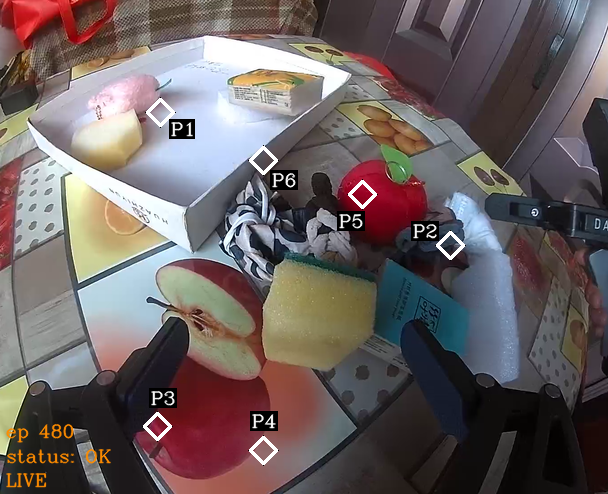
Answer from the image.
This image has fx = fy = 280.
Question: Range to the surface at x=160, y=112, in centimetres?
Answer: Around 23.8 centimetres.

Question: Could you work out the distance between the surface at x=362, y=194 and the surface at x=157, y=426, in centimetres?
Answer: Around 18.6 centimetres.

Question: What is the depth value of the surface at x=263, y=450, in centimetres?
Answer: Around 11.1 centimetres.

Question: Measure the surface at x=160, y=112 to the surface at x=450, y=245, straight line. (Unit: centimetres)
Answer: Around 29.7 centimetres.

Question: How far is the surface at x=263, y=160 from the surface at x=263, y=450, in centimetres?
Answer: Around 18.3 centimetres.

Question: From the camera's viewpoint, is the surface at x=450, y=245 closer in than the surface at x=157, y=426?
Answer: No.

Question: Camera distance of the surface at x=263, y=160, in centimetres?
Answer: Around 18.9 centimetres.

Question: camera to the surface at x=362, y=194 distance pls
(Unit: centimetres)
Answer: Around 18.0 centimetres.

